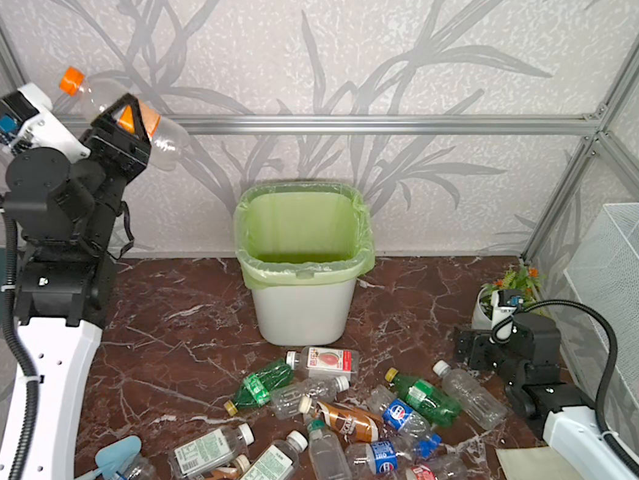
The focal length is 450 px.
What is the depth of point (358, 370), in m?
0.99
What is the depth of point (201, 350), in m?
1.05
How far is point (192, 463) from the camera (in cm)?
83.8
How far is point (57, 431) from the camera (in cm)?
40.8
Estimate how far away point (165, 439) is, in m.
0.91
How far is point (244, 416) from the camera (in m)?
0.94
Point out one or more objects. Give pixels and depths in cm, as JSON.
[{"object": "green bottle yellow cap", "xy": [418, 393], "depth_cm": 91.7}, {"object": "clear bottle green cap", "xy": [327, 452], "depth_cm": 89.6}, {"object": "green bin liner bag", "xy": [288, 233], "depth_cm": 105.2}]
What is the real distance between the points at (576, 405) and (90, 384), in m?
0.92
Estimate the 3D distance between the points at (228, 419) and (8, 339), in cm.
57.5
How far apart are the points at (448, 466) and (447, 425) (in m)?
0.08
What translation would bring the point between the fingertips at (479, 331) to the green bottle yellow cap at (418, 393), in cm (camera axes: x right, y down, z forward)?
-10.4, 13.1, 5.1
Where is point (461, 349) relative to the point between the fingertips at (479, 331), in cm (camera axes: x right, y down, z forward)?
-6.2, 2.6, -7.4
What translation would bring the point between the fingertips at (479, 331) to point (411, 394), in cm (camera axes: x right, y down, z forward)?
-11.8, 13.4, 5.3
